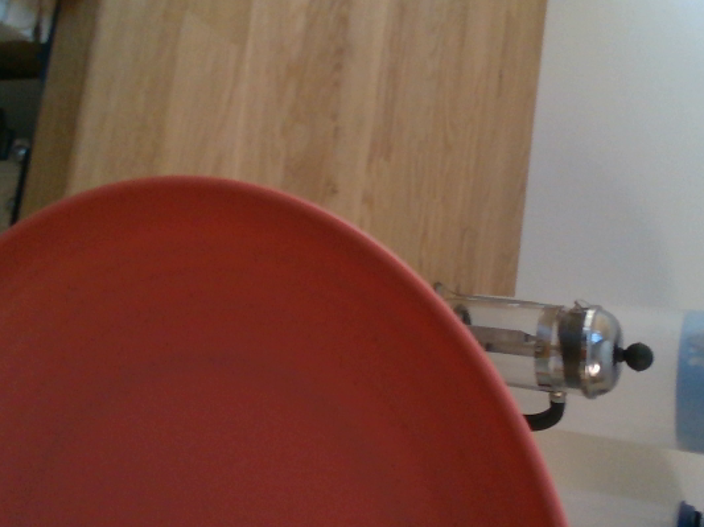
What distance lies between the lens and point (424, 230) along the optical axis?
69.5 cm

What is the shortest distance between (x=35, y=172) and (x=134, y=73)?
63 millimetres

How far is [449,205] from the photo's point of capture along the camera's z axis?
0.747 metres

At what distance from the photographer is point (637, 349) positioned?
650 millimetres

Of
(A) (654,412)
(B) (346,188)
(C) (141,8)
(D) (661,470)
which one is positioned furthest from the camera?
(D) (661,470)

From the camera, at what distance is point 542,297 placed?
95.5cm

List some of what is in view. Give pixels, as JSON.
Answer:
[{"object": "plate", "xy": [215, 399]}]

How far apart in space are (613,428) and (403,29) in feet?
1.306

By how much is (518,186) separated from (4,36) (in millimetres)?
684

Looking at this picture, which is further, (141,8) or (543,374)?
(543,374)

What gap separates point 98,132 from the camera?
0.356 metres

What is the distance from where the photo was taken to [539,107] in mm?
1001

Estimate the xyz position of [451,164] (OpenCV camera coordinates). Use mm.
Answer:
(92, -93, 743)

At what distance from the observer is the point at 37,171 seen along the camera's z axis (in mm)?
354

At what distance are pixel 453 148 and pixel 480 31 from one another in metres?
0.133

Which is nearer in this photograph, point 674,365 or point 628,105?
point 674,365

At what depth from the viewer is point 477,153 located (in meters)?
0.805

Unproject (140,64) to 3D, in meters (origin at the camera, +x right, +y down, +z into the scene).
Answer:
(-0.098, -0.093, 0.376)
